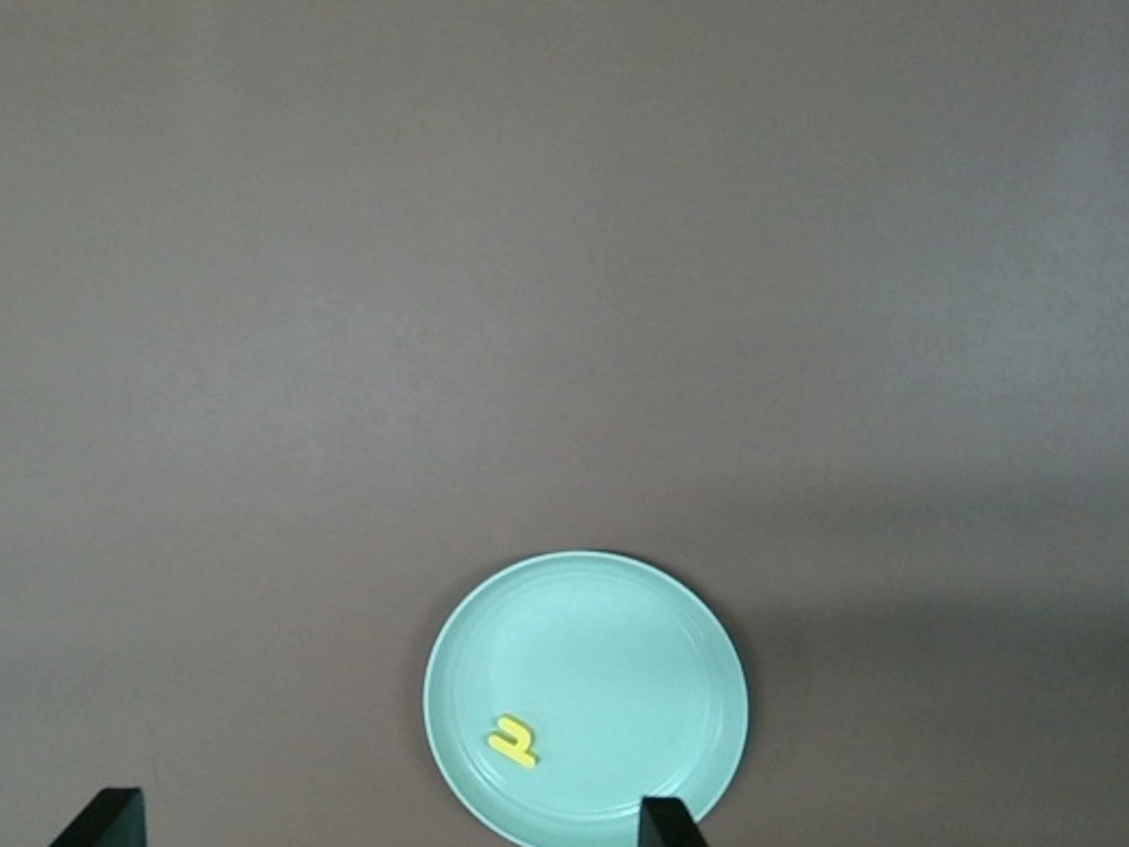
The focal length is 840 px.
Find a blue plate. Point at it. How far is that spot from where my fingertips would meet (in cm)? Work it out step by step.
Where the fingertips would meet: at (393, 837), depth ≈ 16.4 cm
Blue plate: at (584, 684), depth ≈ 53.8 cm
Forward = object depth - fingertip depth = 53.8 - 16.4 = 37.4 cm
Right of the fingertips ≈ 10.0 cm
Down from the fingertips ≈ 4.2 cm
Straight-line distance = √(forward² + right² + down²) = √(37.4² + 10.0² + 4.2²) = 38.9 cm
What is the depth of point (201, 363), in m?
0.560
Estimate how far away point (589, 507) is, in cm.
52.9
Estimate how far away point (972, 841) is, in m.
0.512
